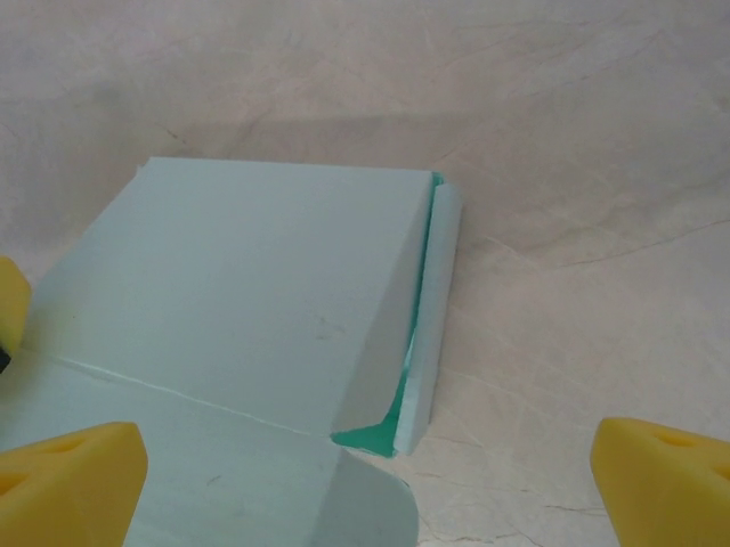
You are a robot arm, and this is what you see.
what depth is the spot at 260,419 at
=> The estimated depth of the spot at 260,419 from the camera is 11.8 centimeters.
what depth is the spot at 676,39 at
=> The estimated depth of the spot at 676,39 from the camera is 17.5 centimeters.
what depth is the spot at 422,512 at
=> The estimated depth of the spot at 422,512 from the camera is 19.7 centimeters.
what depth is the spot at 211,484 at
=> The estimated depth of the spot at 211,484 from the camera is 11.0 centimeters.
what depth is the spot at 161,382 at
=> The estimated depth of the spot at 161,382 from the camera is 13.3 centimeters.
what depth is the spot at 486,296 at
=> The estimated depth of the spot at 486,296 from the camera is 19.4 centimeters.
